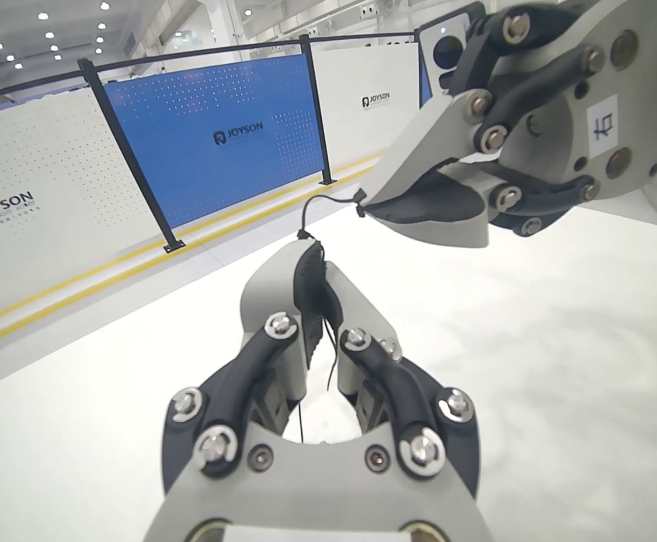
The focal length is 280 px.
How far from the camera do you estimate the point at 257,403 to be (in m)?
0.074

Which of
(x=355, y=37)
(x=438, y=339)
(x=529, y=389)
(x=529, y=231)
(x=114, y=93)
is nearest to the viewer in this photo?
(x=529, y=231)

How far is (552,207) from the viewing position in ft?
0.341

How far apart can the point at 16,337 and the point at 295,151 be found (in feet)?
7.128

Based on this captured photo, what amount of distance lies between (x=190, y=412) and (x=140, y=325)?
0.409 meters

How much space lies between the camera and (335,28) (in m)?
4.759

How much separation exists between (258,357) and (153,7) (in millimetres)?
6269

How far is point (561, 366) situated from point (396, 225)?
0.263 metres

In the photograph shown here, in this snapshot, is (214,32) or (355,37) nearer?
(355,37)

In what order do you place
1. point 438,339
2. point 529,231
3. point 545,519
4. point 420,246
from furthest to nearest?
point 420,246 → point 438,339 → point 545,519 → point 529,231

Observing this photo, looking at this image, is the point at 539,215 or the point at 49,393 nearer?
the point at 539,215

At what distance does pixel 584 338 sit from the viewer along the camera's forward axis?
0.269 m

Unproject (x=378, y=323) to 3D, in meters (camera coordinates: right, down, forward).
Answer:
(0.017, 0.018, 0.096)

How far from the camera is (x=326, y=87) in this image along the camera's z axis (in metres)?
2.201

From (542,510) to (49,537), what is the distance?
14.30 inches

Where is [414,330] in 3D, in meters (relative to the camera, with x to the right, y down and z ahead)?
(0.096, 0.067, 0.316)

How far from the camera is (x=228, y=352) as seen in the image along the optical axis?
0.331 meters

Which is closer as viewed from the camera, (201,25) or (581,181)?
(581,181)

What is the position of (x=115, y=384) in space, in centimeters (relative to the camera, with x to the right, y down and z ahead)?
(-25.2, 13.5, 31.5)

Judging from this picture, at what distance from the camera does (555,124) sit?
96 millimetres

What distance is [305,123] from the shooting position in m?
2.215

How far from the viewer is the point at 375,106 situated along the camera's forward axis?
2566 millimetres

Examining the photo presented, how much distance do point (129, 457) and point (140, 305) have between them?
1457 mm
